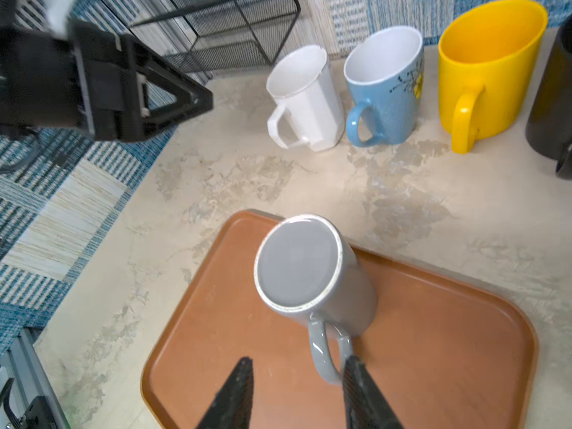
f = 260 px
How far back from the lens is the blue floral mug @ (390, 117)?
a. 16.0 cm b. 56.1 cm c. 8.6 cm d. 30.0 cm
d
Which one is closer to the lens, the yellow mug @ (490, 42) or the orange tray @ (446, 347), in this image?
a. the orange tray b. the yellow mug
a
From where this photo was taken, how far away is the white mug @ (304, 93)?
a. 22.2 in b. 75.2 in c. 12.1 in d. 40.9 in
c
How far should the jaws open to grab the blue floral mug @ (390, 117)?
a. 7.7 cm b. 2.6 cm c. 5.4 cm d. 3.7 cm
a
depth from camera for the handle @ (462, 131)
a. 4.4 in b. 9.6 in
b
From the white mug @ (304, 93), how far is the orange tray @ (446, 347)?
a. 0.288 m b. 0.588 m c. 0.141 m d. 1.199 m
a
